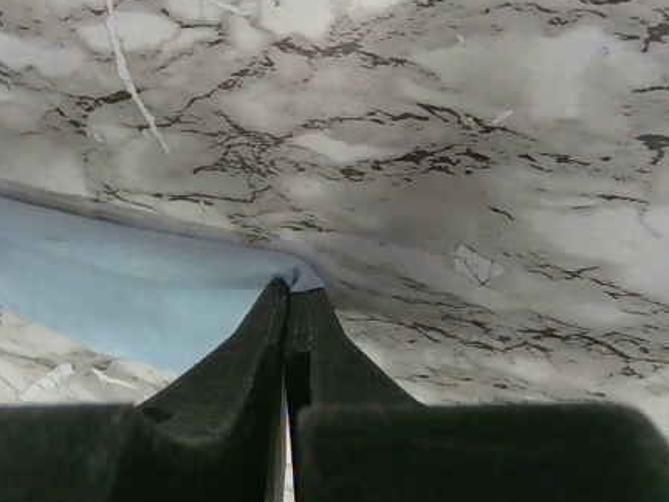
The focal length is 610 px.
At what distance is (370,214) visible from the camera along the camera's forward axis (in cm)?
12.9

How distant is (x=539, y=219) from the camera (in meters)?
0.115

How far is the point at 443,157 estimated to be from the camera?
113mm

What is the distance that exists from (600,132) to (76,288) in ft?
0.513

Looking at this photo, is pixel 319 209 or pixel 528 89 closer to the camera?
pixel 528 89

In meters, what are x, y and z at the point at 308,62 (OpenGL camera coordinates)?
(-0.005, 0.034, -0.110)

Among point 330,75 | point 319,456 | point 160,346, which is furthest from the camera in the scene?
point 160,346

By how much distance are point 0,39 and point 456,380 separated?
0.135 meters

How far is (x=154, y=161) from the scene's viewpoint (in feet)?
0.464

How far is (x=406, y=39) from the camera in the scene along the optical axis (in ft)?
0.329

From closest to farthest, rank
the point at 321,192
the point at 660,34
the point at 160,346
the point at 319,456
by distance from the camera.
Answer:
the point at 319,456 < the point at 660,34 < the point at 321,192 < the point at 160,346

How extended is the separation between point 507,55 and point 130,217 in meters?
0.105

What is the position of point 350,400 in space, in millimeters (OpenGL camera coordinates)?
(2, -19, -80)

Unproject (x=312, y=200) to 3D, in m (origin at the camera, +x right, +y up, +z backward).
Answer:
(-0.005, 0.011, -0.132)

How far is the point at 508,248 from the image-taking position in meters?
0.122

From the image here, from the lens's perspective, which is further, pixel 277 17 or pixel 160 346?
pixel 160 346

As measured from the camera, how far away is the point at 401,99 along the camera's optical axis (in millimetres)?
108

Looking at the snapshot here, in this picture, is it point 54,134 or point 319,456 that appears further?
point 54,134

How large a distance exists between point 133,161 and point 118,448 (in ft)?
0.397

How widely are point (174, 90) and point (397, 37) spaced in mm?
50

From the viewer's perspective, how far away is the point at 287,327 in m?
0.115

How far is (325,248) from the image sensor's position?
14.0 cm

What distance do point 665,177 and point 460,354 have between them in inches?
2.55
